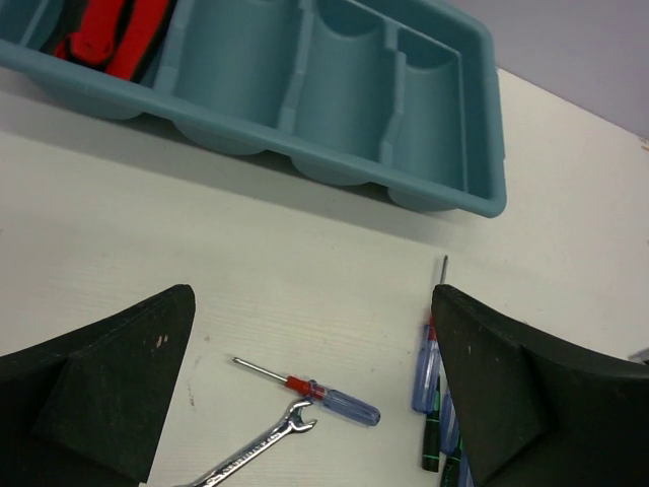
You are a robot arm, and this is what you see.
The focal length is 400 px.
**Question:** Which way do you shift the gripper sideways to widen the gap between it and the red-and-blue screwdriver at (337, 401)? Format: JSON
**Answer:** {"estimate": "left"}

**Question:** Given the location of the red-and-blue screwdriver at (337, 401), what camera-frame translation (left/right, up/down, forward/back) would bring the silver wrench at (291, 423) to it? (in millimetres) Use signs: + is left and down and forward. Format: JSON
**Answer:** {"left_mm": -43, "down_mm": -16, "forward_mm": 13}

